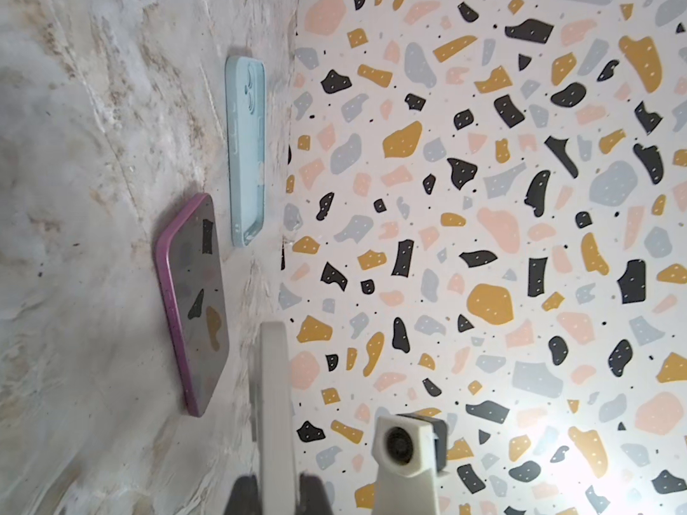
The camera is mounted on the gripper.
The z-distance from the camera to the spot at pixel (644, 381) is 65.6cm.
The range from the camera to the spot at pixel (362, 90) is 62.9cm.
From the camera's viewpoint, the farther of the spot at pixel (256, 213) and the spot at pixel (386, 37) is the spot at pixel (386, 37).
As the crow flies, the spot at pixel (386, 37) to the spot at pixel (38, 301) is 59.0cm.
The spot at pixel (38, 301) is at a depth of 14.8cm.
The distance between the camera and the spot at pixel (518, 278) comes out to 64.7cm.
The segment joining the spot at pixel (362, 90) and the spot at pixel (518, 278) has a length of 33.4cm.
